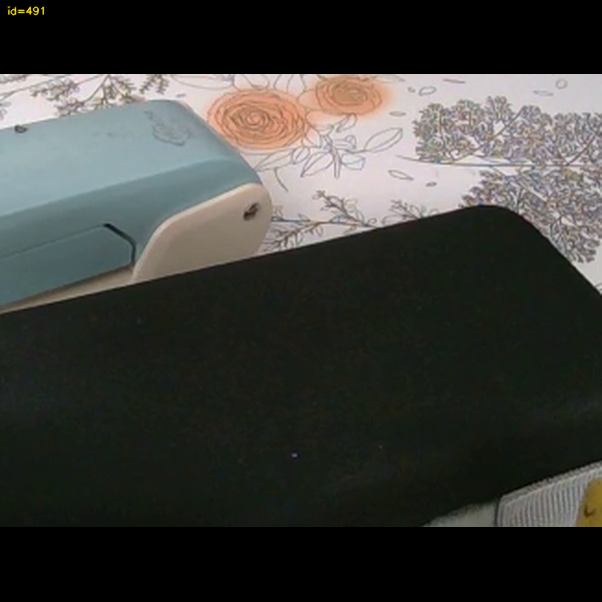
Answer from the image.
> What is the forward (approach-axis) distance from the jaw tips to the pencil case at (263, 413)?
4.8 centimetres
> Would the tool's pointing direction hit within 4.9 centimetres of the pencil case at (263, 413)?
Yes
